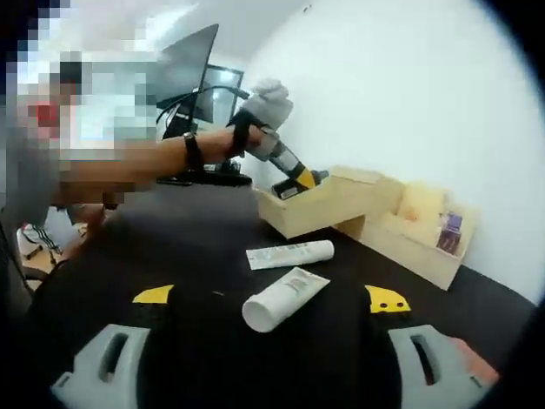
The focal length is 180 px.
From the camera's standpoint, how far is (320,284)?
17.7 cm

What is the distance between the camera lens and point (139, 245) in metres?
0.18

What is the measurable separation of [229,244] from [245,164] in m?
1.54

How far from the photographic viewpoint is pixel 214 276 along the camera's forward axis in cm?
17.0

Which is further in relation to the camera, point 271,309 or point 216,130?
point 216,130

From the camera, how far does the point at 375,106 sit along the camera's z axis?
20.16 inches

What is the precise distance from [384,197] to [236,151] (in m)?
0.31

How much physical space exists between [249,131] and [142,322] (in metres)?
0.25

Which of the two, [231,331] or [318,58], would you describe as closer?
[231,331]

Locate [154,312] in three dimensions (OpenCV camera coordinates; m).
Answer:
(-0.060, 0.055, 0.067)

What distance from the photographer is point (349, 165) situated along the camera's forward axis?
2.081ft

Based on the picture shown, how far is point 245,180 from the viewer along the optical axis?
1491mm

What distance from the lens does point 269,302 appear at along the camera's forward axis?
11.2 cm

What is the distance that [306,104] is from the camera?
89.3 centimetres

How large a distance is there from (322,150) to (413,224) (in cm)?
56.9

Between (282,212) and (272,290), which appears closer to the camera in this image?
(272,290)

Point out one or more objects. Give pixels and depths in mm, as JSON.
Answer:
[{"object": "dark monitor", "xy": [189, 70], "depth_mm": 557}, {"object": "wooden organizer", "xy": [404, 224], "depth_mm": 299}]

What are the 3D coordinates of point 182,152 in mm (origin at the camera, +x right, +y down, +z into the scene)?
(-131, -76, 240)
